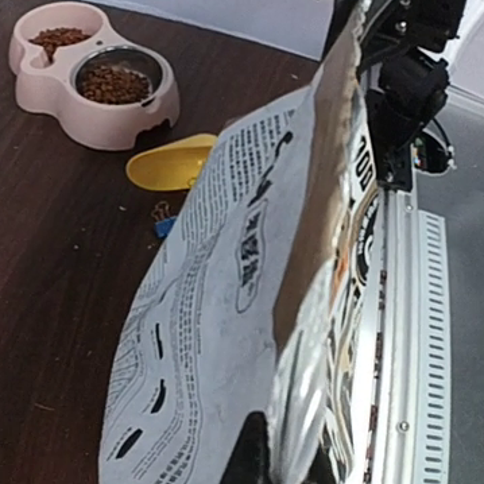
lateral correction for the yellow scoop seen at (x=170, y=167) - left
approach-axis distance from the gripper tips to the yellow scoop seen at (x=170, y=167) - 15.0 inches
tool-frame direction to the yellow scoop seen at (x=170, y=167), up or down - down
